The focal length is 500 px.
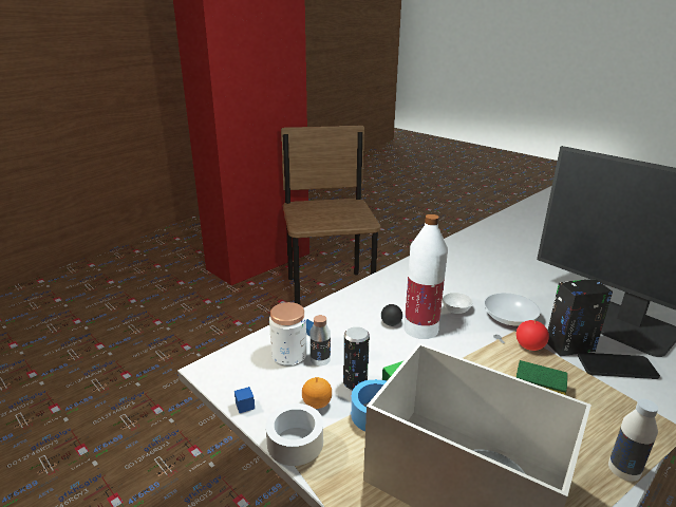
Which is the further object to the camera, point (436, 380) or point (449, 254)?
point (449, 254)

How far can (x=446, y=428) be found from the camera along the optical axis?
3.182 feet

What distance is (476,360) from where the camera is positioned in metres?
1.163

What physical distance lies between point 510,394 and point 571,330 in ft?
1.245

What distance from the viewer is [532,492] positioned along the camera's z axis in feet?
2.207

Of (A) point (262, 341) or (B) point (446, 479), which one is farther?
(A) point (262, 341)

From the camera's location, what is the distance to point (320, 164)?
256.2 cm

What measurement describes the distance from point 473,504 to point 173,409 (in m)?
1.441

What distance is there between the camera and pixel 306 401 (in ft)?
3.274

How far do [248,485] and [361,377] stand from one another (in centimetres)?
80.3

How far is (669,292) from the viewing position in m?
1.189

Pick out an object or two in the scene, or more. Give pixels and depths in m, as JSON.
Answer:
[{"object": "bowl", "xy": [510, 308], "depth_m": 1.359}, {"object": "can", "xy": [355, 356], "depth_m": 1.024}, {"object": "bottle", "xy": [320, 341], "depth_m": 1.113}]

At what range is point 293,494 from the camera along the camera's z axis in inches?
61.71

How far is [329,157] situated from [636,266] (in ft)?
5.340

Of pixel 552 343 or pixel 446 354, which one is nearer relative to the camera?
pixel 446 354

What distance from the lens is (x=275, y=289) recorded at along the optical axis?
2713 mm

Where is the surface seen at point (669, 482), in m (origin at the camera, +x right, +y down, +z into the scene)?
(1.081, 0.747, 1.621)

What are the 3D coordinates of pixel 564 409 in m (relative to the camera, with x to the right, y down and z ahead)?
(0.374, 0.257, 0.819)
